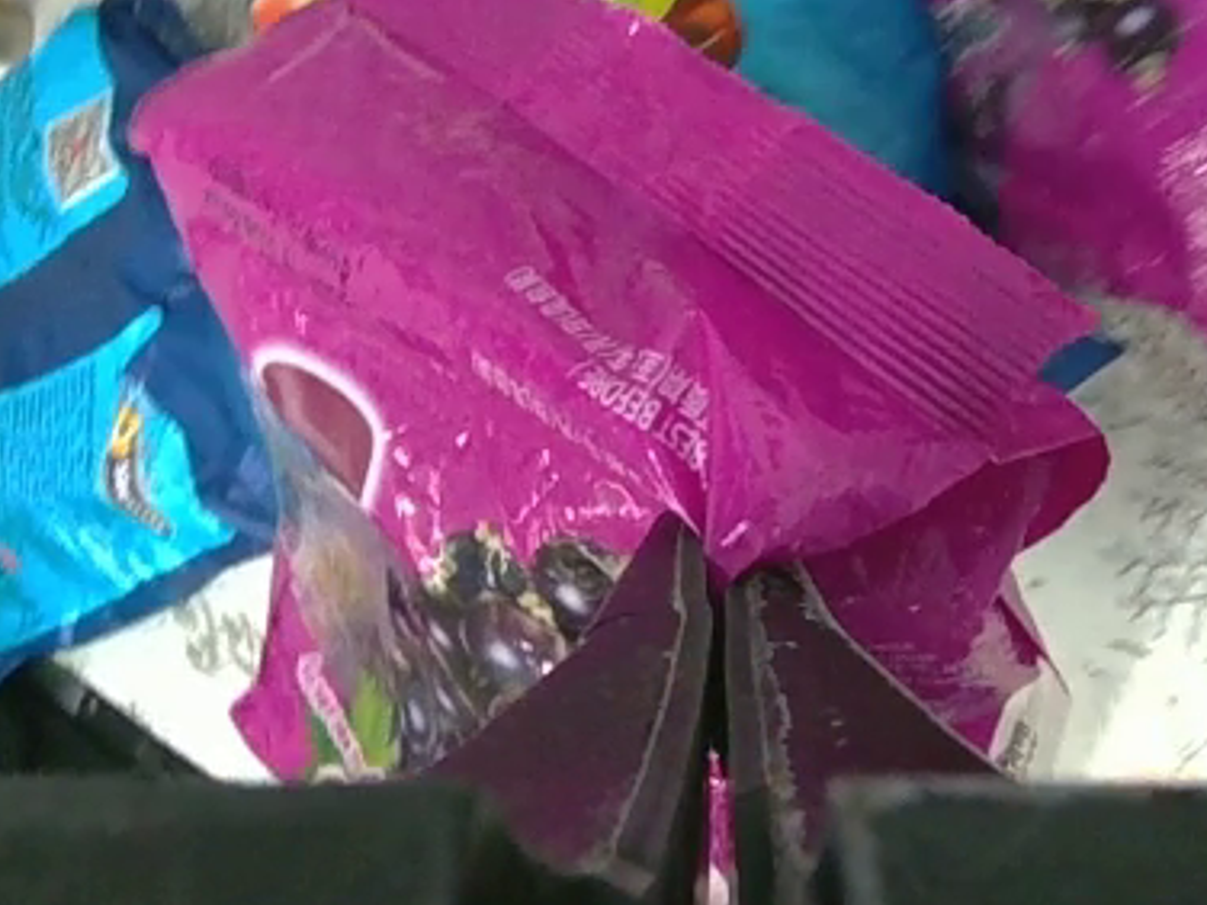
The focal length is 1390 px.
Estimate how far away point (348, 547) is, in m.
0.167
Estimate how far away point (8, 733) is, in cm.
45.5
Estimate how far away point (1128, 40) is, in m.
0.236
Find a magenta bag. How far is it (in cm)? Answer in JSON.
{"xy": [598, 306], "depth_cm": 13.7}
